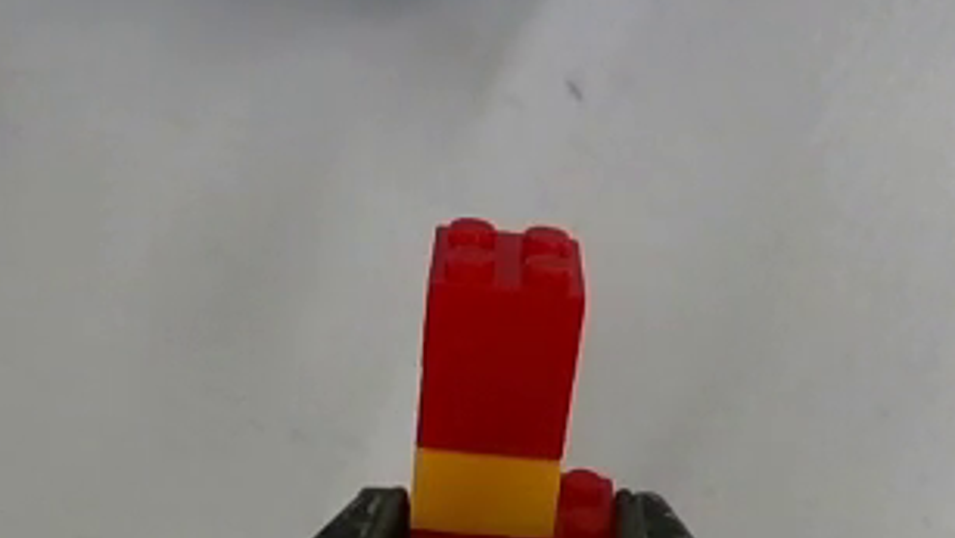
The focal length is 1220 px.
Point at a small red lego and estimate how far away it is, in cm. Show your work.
Position in the image: (502, 318)
Opposite edges: (490, 452), (512, 235)
Size in pixels = sqrt((512 - 490)^2 + (452 - 235)^2) = 218 px
Actual size ≈ 2.4 cm
Depth = focal length * actual size / size in pixels = 1220 * 2.4 / 218 = 13.4 cm
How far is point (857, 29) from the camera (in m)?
0.217
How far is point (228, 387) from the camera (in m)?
0.242
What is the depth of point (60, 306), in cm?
24.0
